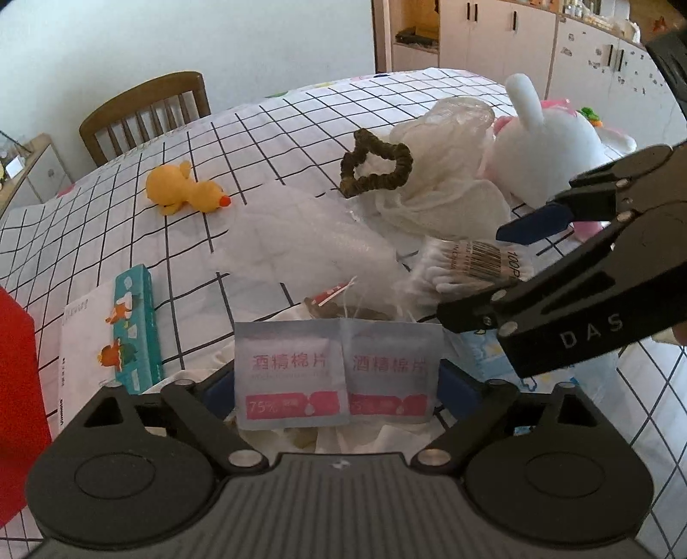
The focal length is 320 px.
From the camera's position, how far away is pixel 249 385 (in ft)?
0.418

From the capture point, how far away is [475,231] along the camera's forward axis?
21.1cm

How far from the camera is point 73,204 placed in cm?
32.5

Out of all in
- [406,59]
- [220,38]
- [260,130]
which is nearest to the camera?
[260,130]

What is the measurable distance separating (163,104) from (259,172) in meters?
0.843

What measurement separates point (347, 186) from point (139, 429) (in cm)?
22.4

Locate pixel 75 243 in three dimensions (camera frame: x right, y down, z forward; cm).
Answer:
(-30.0, -4.9, 27.0)

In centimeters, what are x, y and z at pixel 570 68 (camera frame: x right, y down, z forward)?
(137.0, -129.5, 119.3)

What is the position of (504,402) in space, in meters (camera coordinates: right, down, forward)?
(0.046, 0.032, 0.077)

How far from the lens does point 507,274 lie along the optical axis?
164 millimetres

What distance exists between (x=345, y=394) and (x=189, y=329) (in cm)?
11.6

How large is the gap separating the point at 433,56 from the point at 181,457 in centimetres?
293.6

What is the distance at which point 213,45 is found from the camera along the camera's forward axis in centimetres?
79.8

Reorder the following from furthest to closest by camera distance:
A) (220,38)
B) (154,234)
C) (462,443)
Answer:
(220,38) > (154,234) > (462,443)

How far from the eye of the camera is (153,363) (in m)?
0.161

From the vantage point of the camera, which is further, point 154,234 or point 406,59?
point 406,59

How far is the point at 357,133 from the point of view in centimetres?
22.9

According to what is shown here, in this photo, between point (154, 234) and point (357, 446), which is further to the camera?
point (154, 234)

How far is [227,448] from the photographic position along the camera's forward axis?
6.2 cm

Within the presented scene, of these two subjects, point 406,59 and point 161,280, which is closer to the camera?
point 161,280

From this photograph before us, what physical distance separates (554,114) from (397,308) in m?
0.194

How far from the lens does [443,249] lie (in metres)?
0.176

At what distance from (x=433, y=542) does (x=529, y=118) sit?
253 mm
